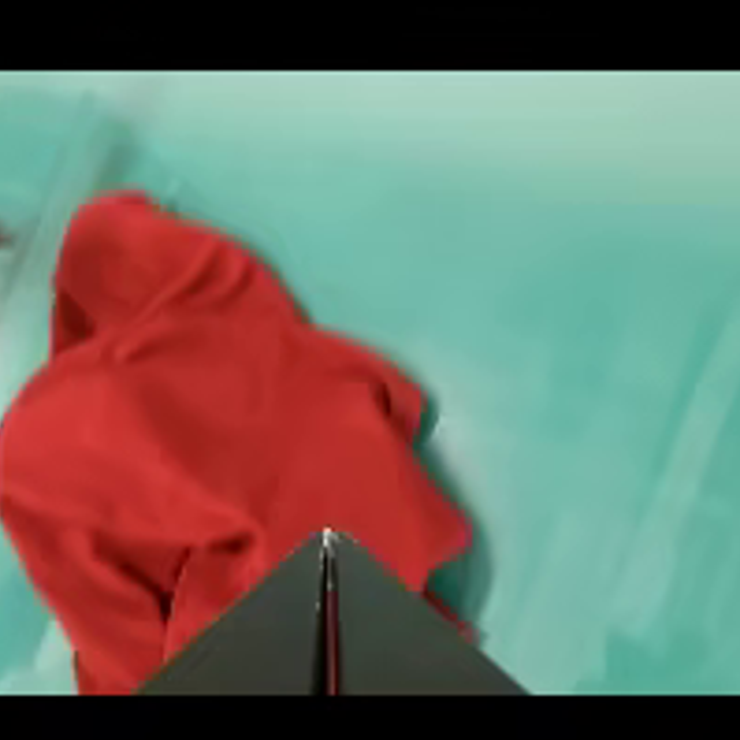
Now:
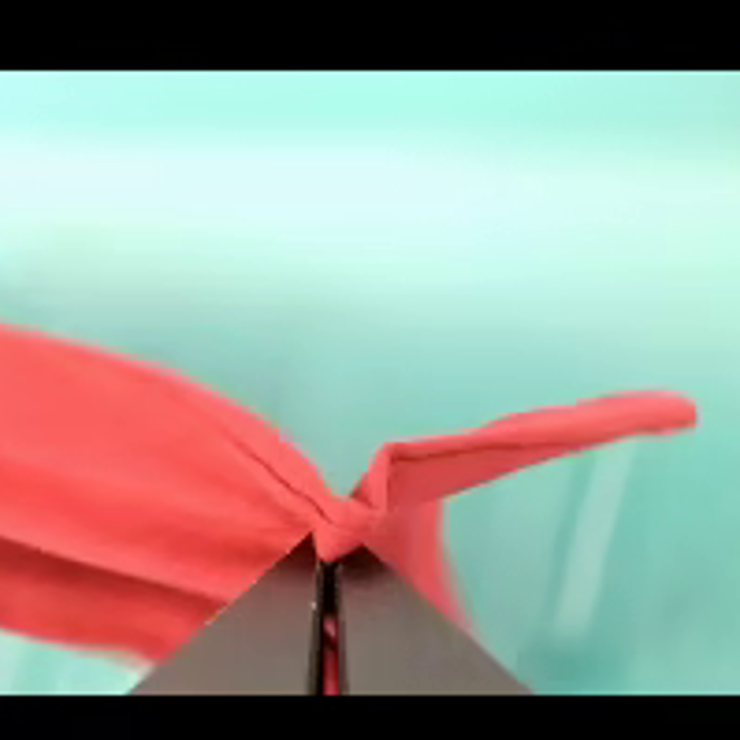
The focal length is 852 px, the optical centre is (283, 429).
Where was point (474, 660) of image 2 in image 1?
on the gripper
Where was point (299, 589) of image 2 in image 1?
on the gripper
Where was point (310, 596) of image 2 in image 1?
on the gripper
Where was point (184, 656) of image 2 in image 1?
on the gripper
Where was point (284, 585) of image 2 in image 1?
on the gripper
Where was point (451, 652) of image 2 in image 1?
on the gripper
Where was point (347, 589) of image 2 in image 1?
on the gripper
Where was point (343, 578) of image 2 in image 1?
on the gripper
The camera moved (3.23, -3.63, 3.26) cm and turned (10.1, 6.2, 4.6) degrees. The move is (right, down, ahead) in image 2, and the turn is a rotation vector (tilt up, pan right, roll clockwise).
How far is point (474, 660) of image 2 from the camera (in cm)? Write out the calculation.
In image 1: it moves with the camera, so can't triangulate
Depth by eye ≈ 11.2 cm
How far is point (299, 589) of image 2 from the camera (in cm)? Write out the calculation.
In image 1: it moves with the camera, so can't triangulate
Depth by eye ≈ 13.6 cm
